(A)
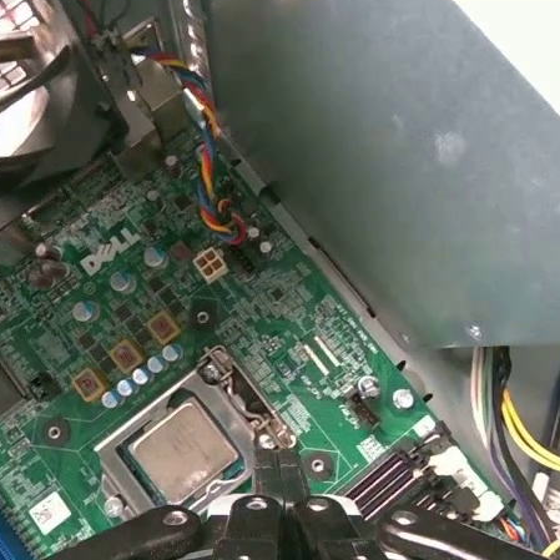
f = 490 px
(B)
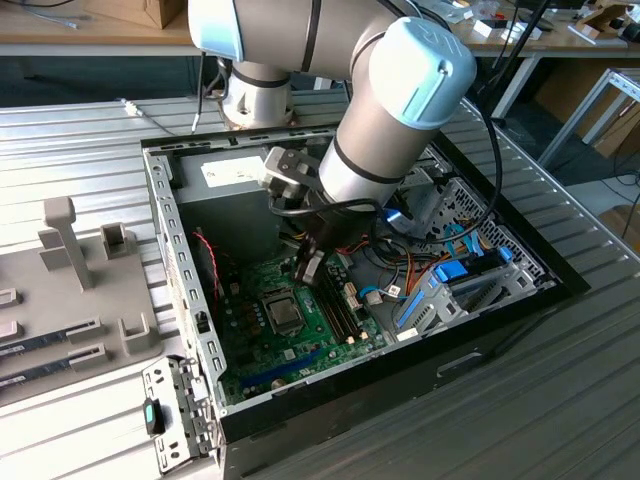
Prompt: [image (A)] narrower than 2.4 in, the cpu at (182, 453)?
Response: yes

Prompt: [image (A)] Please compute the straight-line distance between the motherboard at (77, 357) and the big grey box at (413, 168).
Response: about 6 in

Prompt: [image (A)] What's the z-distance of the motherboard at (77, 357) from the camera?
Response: about 8 in

